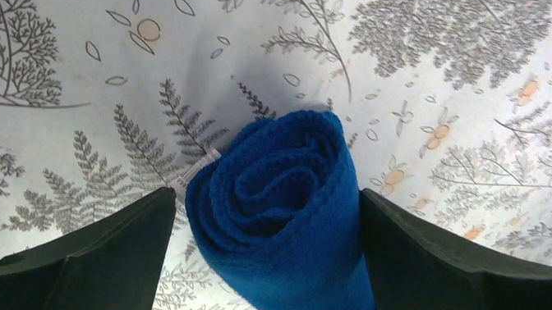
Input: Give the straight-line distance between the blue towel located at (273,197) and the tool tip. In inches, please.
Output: 0.3 inches
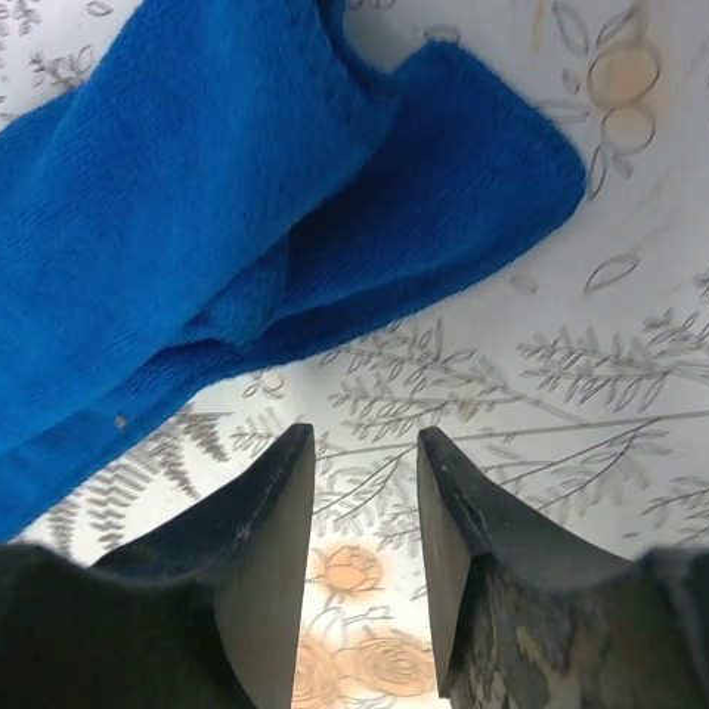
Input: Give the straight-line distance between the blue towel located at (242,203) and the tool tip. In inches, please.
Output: 2.3 inches
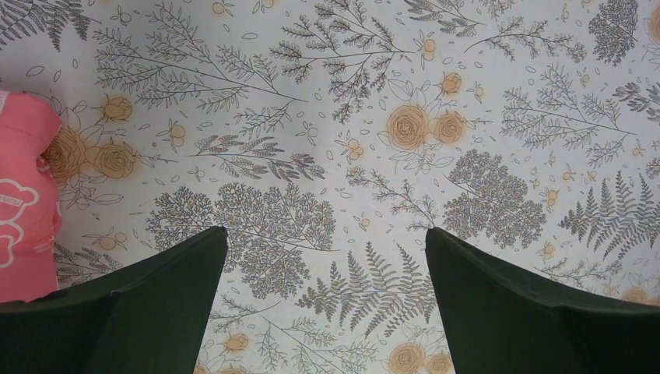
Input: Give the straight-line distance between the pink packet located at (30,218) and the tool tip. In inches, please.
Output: 7.8 inches
